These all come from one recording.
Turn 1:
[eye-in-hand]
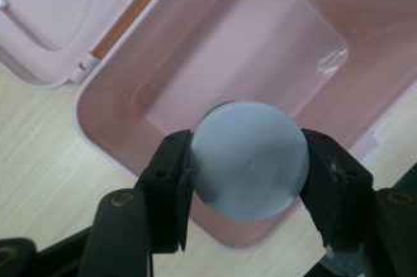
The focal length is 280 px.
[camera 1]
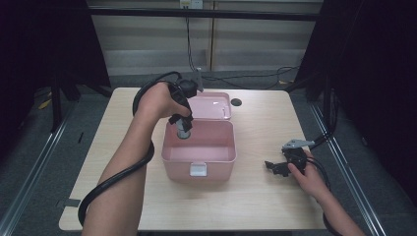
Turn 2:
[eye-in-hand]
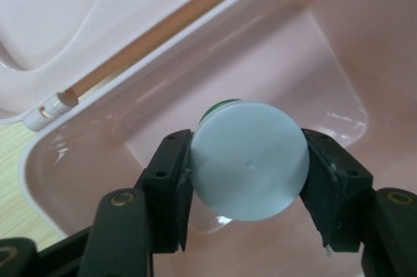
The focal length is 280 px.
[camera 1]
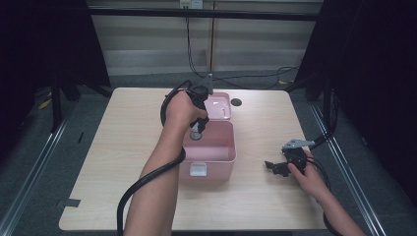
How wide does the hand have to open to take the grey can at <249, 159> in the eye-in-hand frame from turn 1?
about 0.037 m
